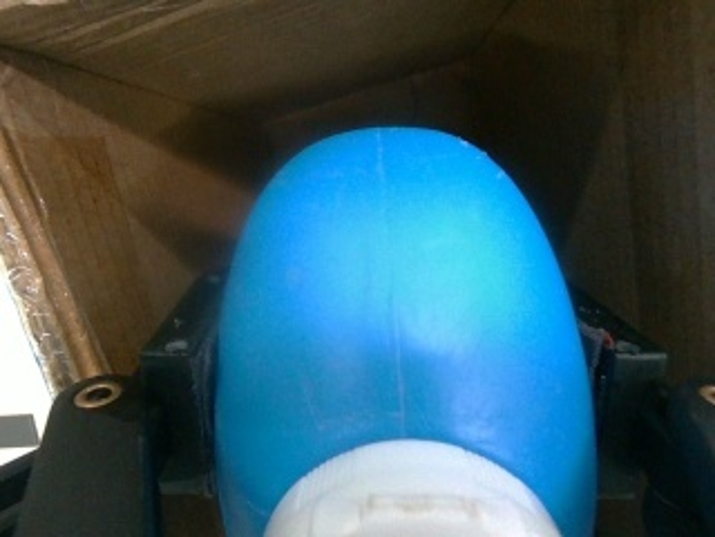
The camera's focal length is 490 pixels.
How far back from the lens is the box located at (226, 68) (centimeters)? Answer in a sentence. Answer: The image puts the box located at (226, 68) at a depth of 10.9 centimeters.
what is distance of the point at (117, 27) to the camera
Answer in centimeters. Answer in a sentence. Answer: In camera coordinates, the point at (117, 27) has a depth of 7.0 centimeters.
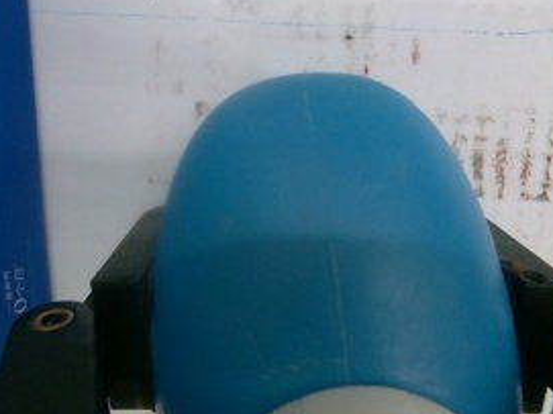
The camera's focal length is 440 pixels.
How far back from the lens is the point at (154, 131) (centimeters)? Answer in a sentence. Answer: The image puts the point at (154, 131) at a depth of 21.1 centimeters.
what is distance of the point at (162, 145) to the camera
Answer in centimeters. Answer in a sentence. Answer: In camera coordinates, the point at (162, 145) has a depth of 21.3 centimeters.
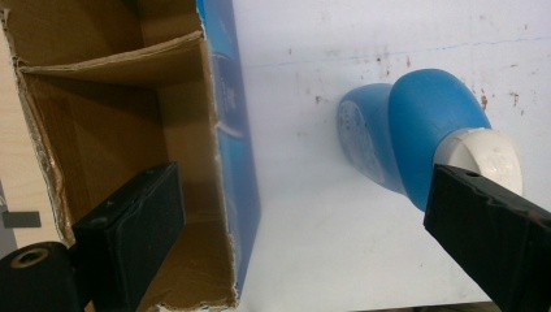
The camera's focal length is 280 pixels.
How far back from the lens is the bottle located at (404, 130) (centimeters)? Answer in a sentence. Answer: The image puts the bottle located at (404, 130) at a depth of 15.1 centimeters.
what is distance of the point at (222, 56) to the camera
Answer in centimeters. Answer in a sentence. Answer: In camera coordinates, the point at (222, 56) has a depth of 18.4 centimeters.
